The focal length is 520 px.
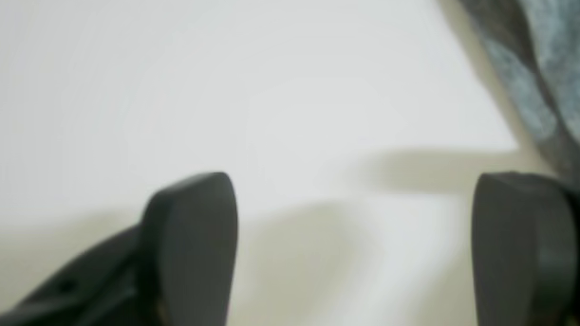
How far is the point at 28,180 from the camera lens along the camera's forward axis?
0.224m

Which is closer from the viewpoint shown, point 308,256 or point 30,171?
point 308,256

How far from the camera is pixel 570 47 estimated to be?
0.409 ft

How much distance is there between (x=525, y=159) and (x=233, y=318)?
0.116 metres

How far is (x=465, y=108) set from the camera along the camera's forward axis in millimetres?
141

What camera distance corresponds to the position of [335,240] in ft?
0.541

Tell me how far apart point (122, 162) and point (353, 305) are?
0.099 meters

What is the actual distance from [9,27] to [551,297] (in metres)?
0.212

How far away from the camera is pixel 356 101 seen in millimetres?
156

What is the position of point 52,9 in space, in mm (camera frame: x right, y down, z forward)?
(-81, -52, 204)

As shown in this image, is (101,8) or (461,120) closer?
(461,120)

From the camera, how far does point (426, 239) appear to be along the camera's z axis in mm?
151

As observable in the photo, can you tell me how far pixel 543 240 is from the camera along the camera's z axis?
7.1 centimetres

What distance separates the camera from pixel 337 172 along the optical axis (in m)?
0.162

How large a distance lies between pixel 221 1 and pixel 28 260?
14.2 cm

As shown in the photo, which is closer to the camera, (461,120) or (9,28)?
(461,120)

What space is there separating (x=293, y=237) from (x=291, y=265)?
1.0cm

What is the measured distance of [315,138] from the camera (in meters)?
0.164

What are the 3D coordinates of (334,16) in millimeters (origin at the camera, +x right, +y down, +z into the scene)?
(14, -42, 156)

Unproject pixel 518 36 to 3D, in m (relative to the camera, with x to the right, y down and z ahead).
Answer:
(0.059, -0.033, 0.132)
